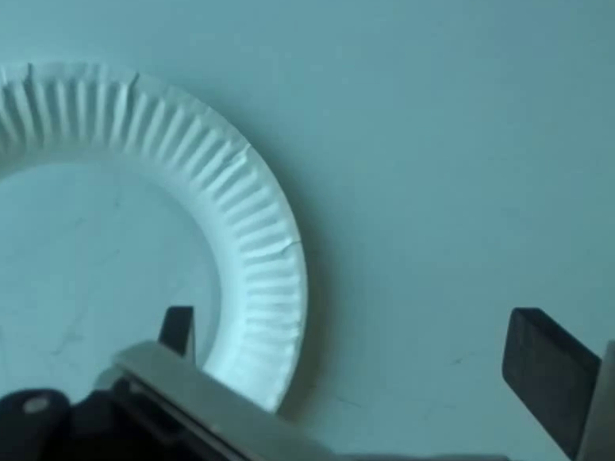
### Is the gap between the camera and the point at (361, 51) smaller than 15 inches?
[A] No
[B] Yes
B

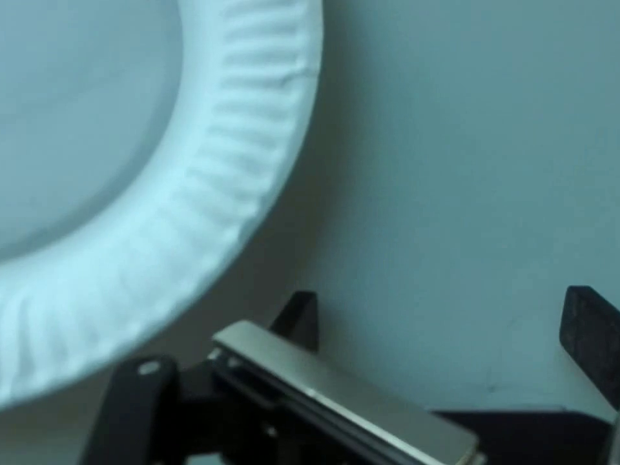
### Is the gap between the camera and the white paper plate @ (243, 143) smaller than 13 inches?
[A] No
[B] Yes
B

